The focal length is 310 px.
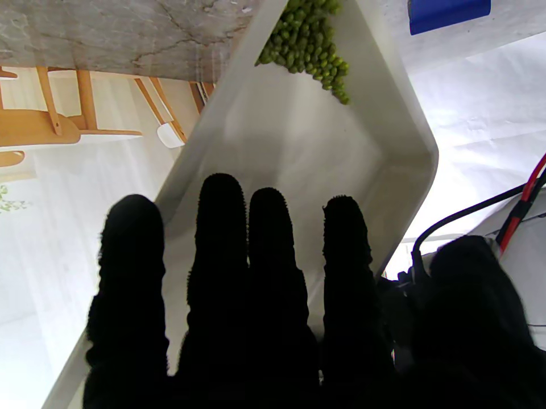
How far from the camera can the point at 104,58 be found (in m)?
0.494

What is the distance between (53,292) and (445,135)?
1.724m

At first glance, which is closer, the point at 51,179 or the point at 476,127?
the point at 51,179

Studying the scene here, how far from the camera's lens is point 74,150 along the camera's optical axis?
0.487 m

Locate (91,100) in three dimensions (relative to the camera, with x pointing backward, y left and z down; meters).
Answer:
(-0.521, 0.292, -0.168)

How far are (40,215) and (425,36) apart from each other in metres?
0.706

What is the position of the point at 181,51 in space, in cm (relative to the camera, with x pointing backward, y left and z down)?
(-49.9, 14.3, -24.1)

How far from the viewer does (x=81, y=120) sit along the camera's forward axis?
50.3 cm

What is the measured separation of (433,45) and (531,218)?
0.587 m

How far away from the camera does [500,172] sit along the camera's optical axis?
1458mm

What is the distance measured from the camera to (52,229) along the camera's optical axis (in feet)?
1.454

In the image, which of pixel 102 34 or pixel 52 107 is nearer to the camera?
pixel 102 34

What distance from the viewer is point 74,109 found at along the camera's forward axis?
1.646 feet

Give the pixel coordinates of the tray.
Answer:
[289,147]

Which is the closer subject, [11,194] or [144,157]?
[11,194]

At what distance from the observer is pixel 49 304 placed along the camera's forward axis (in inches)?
16.52

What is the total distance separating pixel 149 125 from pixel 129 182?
116 millimetres

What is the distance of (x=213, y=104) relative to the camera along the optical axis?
124mm
